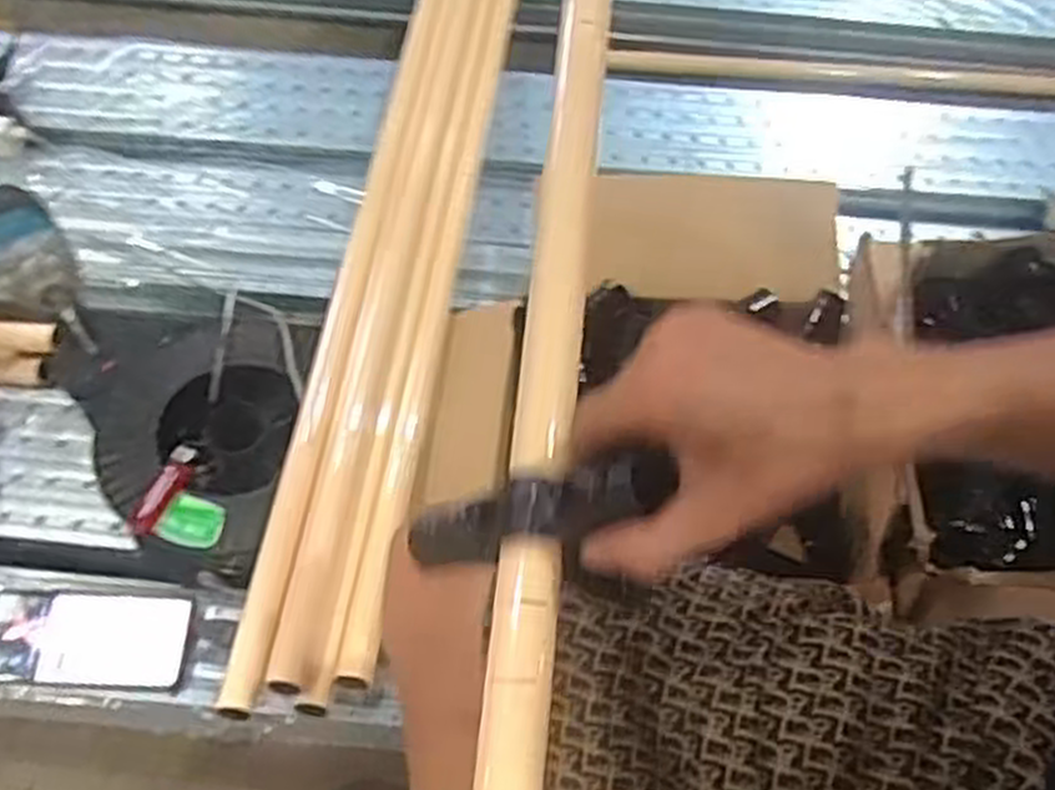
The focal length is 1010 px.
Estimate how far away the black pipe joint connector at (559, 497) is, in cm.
42.9
